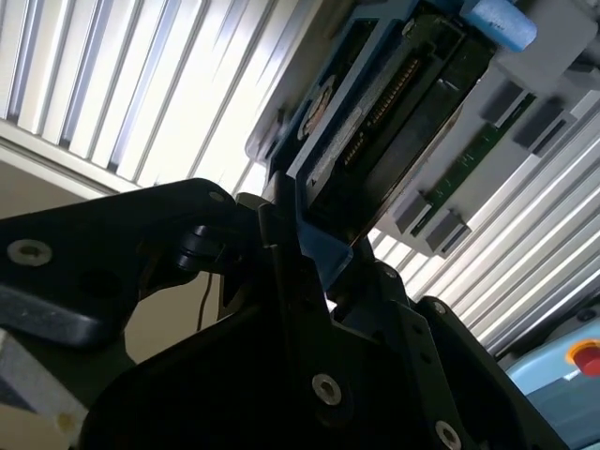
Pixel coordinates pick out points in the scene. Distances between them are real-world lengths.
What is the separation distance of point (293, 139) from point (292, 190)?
6.5cm

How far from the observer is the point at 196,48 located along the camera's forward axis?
0.264 meters

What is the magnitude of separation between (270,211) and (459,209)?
0.865ft

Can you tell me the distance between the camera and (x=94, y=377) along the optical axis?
6.0cm

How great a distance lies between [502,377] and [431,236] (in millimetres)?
249

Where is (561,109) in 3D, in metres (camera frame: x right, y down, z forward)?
(0.192, -0.085, 0.269)

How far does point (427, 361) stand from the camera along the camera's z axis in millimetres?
82

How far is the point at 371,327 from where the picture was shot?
10.1cm

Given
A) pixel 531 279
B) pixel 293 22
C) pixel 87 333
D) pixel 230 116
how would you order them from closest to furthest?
pixel 87 333, pixel 293 22, pixel 230 116, pixel 531 279

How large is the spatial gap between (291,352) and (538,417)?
63 mm

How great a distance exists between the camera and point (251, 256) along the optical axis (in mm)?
107

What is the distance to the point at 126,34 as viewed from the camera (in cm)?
25.9

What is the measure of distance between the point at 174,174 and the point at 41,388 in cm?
26.9

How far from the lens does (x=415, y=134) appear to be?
0.119 metres

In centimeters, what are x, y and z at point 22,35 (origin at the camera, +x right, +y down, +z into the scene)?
(-19.4, -13.3, 25.8)

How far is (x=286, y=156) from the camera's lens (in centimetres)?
19.3

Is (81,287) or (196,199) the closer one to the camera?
(81,287)

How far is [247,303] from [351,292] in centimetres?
4.6

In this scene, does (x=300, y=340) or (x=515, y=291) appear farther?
(x=515, y=291)

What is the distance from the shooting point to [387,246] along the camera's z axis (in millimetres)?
351

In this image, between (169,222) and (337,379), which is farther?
(169,222)

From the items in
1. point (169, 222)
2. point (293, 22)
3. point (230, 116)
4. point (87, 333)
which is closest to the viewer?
point (87, 333)

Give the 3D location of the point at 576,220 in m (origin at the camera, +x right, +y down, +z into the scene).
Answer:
(0.258, -0.003, 0.342)
